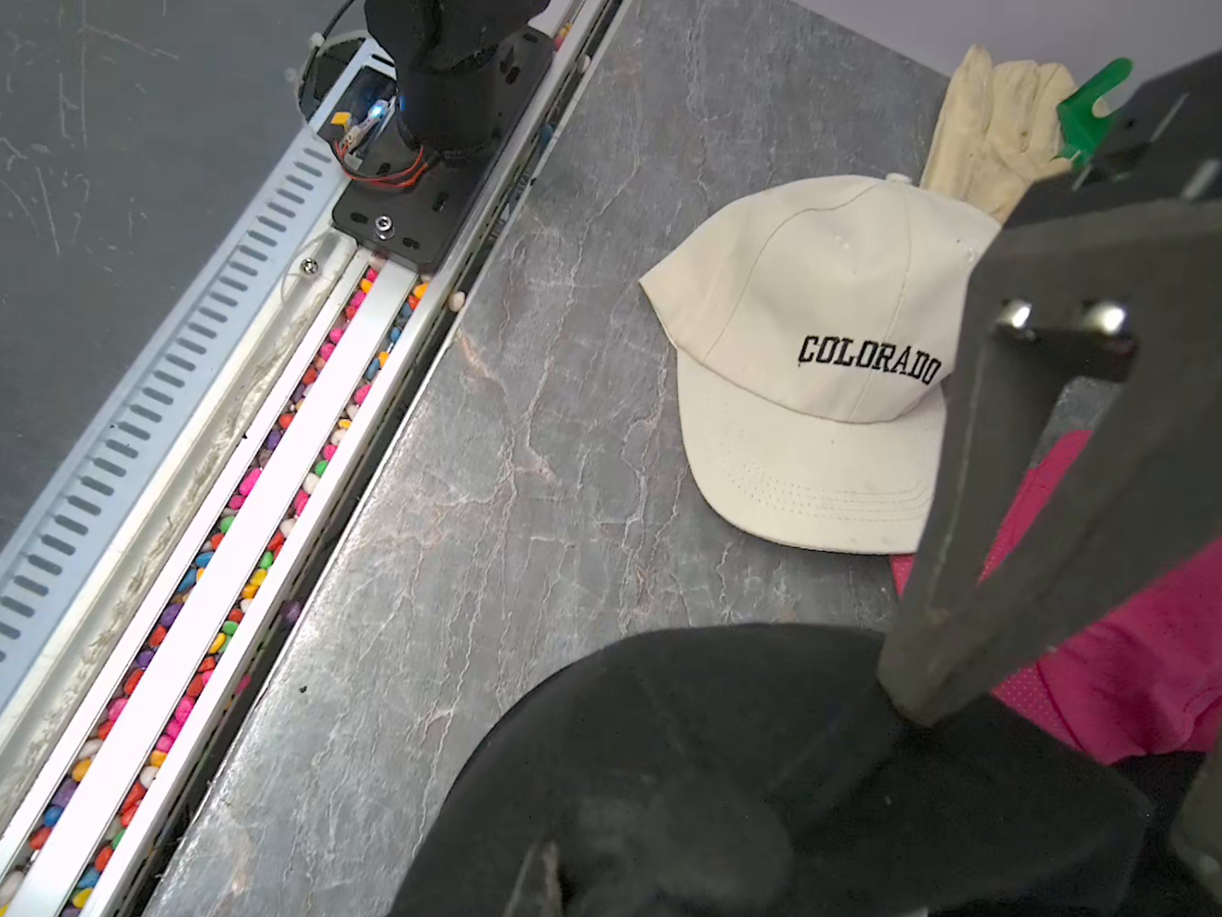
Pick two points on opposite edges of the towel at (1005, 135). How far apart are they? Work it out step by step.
Actual size ~ 9.3 cm
Edges: (939, 115), (1059, 152)
Apparent size = sqrt((1059 - 939)**2 + (152 - 115)**2) = 126 px
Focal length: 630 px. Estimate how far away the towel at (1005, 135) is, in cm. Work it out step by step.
Distance from the camera = focal length * actual size / apparent size = 630 * 9.3 / 126 = 46.5 cm
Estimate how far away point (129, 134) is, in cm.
39.0
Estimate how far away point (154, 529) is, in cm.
33.4
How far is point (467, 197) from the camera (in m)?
0.404
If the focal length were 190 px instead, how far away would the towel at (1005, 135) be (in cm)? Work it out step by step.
Distance from the camera = focal length * actual size / apparent size = 190 * 9.3 / 126 = 14.0 cm
